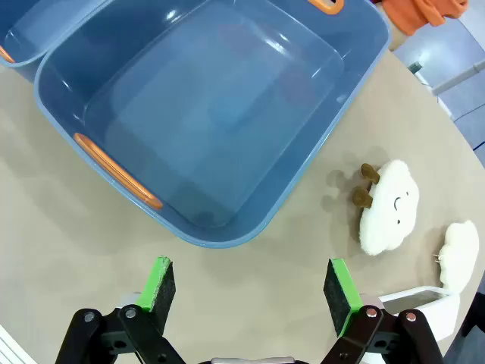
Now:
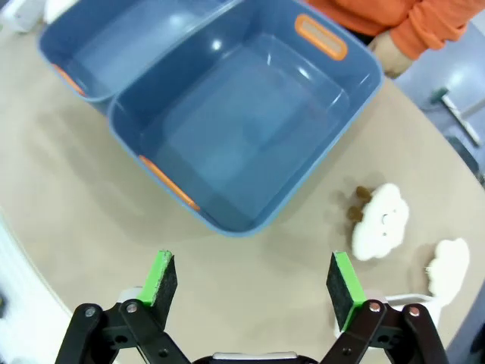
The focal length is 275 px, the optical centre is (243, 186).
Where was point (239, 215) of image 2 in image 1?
[217, 208]
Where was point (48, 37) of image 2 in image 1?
out of view
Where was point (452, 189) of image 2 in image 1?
[454, 166]
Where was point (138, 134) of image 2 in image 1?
[81, 110]
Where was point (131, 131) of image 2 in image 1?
[70, 105]
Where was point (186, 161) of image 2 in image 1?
[142, 140]
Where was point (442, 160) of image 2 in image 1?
[443, 134]
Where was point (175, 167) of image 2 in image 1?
[129, 149]
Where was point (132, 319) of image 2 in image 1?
on the gripper
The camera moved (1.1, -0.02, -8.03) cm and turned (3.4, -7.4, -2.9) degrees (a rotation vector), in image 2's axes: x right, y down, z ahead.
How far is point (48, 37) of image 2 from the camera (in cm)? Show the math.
Match in image 1: out of view, so can't triangulate
Depth ≈ 28.4 cm
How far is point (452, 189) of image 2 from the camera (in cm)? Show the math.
Match in image 1: (454, 166)
Lens distortion: too large to triangulate
Depth ≈ 36.3 cm
